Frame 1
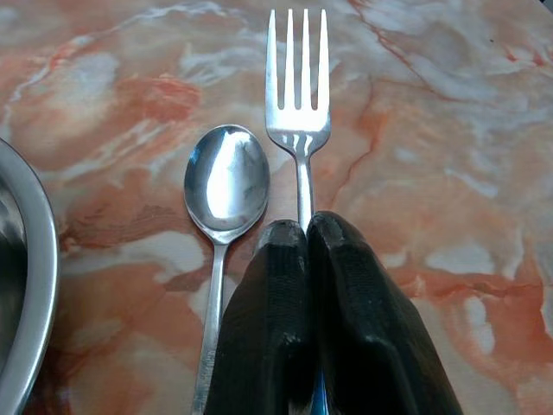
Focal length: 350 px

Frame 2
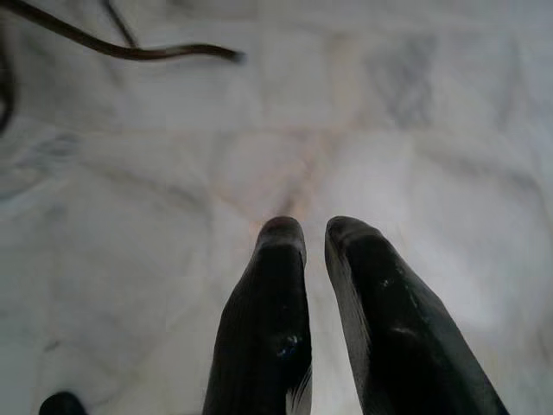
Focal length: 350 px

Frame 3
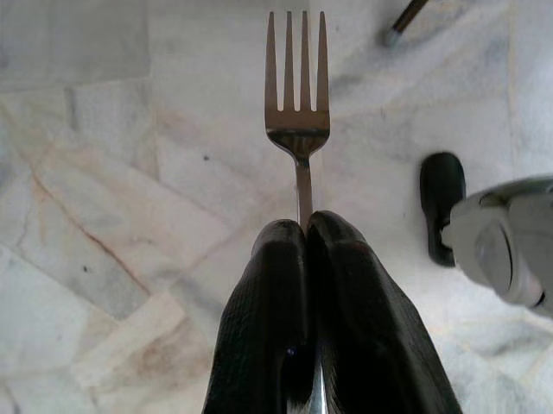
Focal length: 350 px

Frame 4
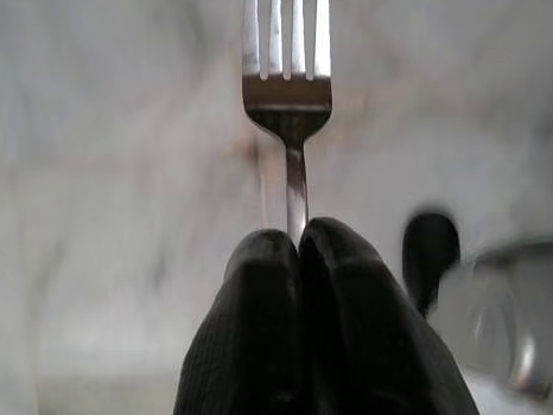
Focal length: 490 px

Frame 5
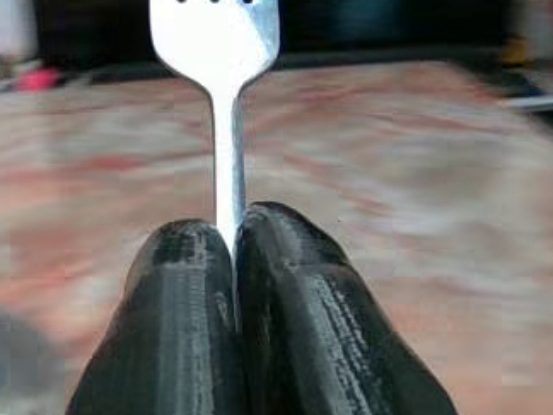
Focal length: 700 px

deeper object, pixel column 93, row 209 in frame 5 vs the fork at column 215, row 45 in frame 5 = pixel column 93, row 209 in frame 5
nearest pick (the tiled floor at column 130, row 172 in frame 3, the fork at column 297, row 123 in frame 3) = fork
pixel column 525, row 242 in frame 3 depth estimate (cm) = 27.3
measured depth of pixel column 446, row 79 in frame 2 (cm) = 79.1
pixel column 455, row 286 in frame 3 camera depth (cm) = 63.0
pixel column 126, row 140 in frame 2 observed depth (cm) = 79.2
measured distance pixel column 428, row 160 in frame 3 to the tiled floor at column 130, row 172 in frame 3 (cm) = 58.7
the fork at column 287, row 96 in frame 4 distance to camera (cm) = 12.6
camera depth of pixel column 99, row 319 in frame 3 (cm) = 77.7
